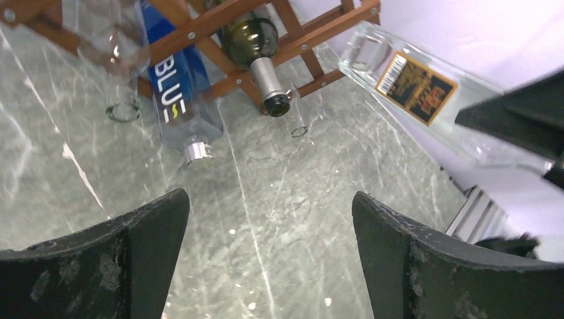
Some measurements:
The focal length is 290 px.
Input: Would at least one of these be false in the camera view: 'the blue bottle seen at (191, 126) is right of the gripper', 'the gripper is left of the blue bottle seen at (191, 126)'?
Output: Yes.
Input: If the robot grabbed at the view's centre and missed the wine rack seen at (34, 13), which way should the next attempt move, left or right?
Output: Left.
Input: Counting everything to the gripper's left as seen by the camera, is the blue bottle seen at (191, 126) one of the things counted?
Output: Yes.
